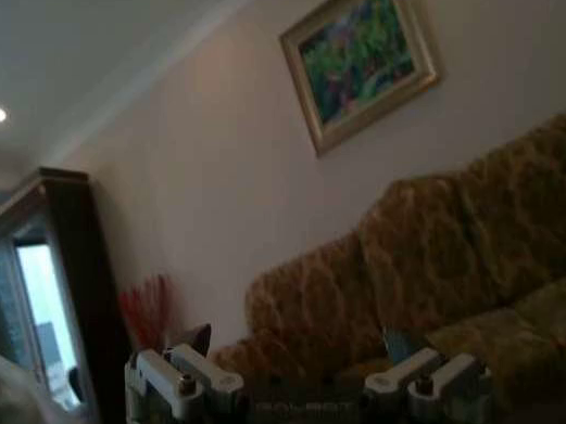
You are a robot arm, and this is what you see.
> Now determine: point (292,329) or point (87,55), which is farther from the camera? Answer in a sentence.
Point (87,55) is further away.
> How far is it from point (87,55) over to point (72,170)? A rough figure will do. Answer in a sentence.
I'd say 0.9 meters.
> Let me know the depth of point (495,184). A rough figure will do. Tell me briefly.
Depth: 1.7 meters.
> How far off is point (452,163) from whoever took this picture? A rough figure will do. Tell me briefly.
Roughly 2.0 meters.
> distance from point (452,163) to point (522,58)? A rough figure will do. Answer in a sentence.
I get 0.5 meters.
> How far away does point (72,170) sit from the point where this was shot? A rough figure will do. Answer in a sentence.
It's roughly 3.0 meters from the lens.
> Farther one, point (213,18) or point (522,58)? Answer in a sentence.
The farther one is point (213,18).
